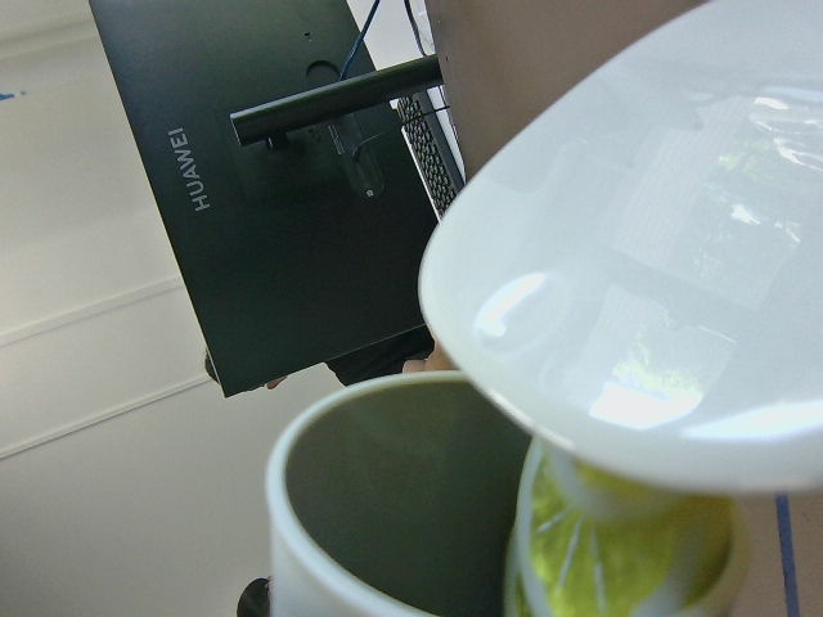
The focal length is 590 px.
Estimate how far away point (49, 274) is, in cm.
228.8
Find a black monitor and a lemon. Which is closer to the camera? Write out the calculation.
Black monitor: at (257, 193), depth ≈ 71.8 cm
Lemon: at (617, 546), depth ≈ 11.0 cm
Comparison: 11.0 < 71.8
Answer: lemon
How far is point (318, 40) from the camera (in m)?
0.77
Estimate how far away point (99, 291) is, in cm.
234.8
